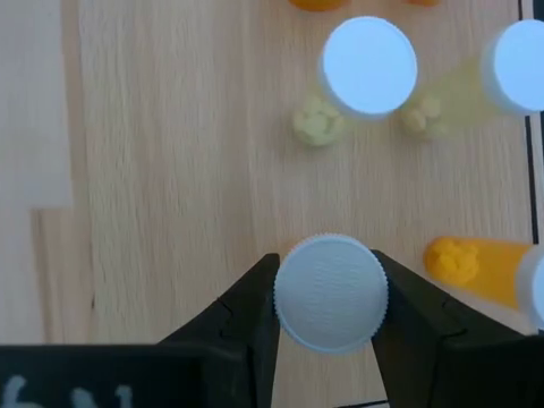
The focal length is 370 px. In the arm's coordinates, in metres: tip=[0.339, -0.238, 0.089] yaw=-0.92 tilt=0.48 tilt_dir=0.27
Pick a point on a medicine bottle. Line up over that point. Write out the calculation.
Medicine bottle: at (331, 291)
Going straight down, the gripper lands at: (318, 268)
Gap right in the image ≈ -0.004 m
Gap up in the image ≈ -0.003 m
Image right, in the arm's axes = (cos(yaw), sin(yaw)) = (cos(-0.92), sin(-0.92)) = (0.606, -0.796)
Image up, in the arm's axes = (-sin(yaw), cos(yaw)) = (0.796, 0.606)
Move = gap right × image right + gap up × image up = -0.004 × (0.606, -0.796) + (-0.003) × (0.796, 0.606) = (-0.005, 0.001) m
New position = tip + move = (0.339, -0.238) + (-0.005, 0.001) = (0.334, -0.237) m
Distance to move = √((-0.005)² + 0.001²) = 0.005 m
Lined up before the move (within 0.02 m)? 0.005 < 0.02, so yes
